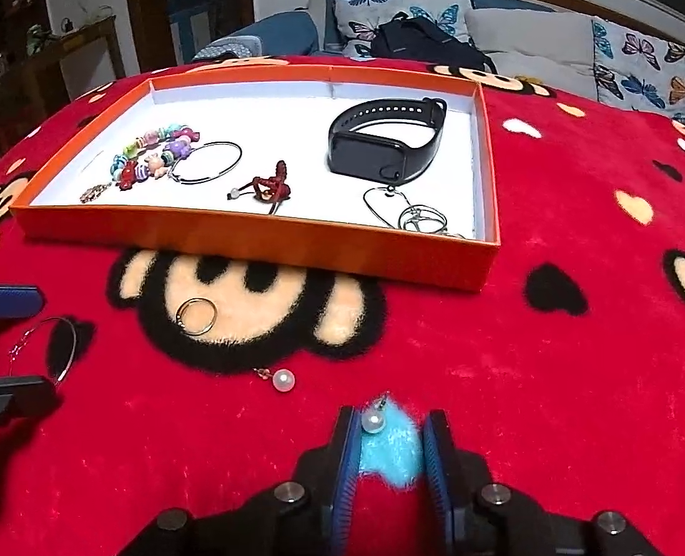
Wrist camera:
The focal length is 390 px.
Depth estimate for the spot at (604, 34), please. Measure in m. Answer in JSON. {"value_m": 1.101}
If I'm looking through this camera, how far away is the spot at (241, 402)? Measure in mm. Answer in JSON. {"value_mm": 128}
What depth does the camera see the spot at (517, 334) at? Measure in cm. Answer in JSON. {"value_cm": 14.1}
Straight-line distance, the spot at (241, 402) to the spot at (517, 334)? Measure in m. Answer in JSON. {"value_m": 0.109}
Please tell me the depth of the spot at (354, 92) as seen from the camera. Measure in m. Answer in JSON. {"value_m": 0.280}
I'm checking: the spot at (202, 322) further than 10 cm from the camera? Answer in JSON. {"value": true}
